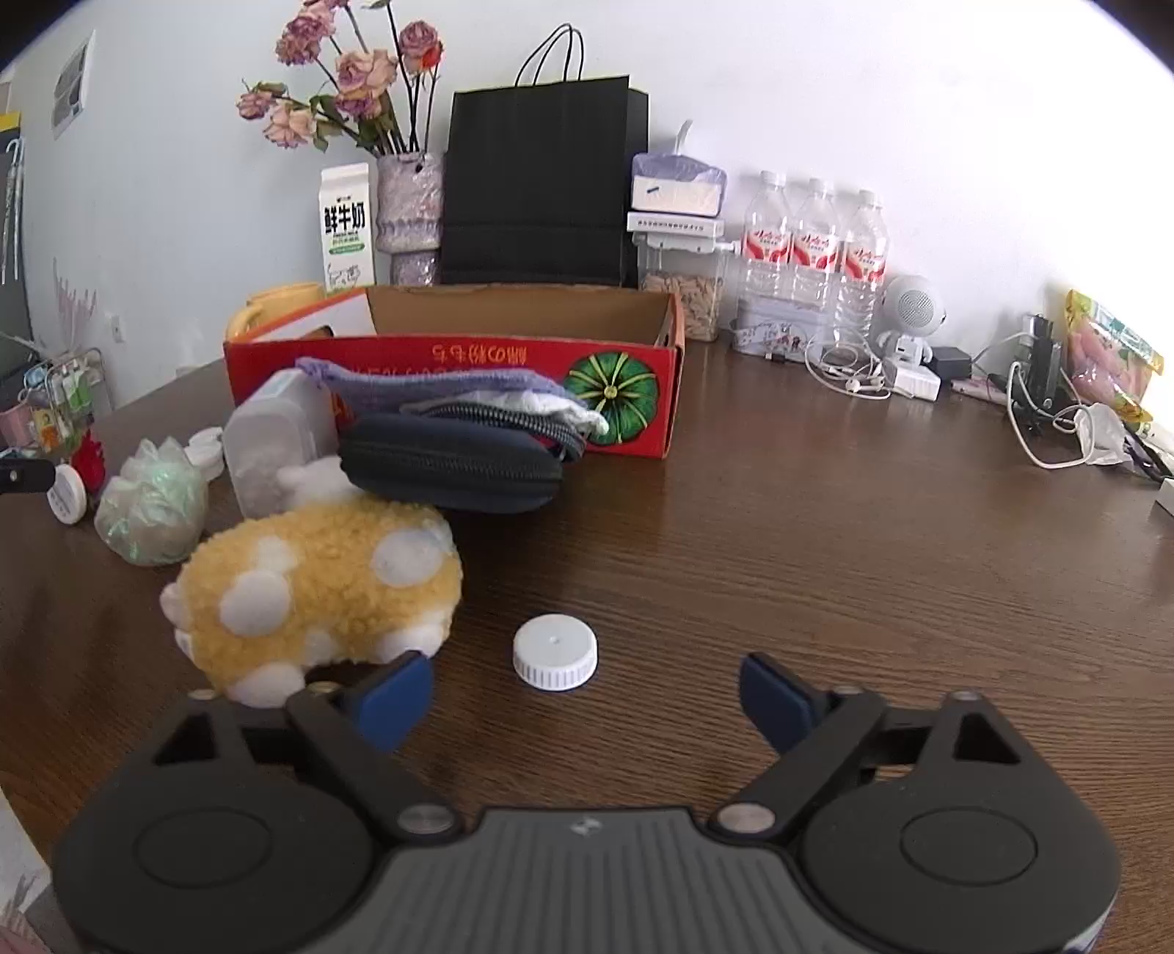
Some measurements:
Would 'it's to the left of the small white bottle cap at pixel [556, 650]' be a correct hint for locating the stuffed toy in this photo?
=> Yes
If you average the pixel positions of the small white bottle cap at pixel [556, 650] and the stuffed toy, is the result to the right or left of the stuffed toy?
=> Right
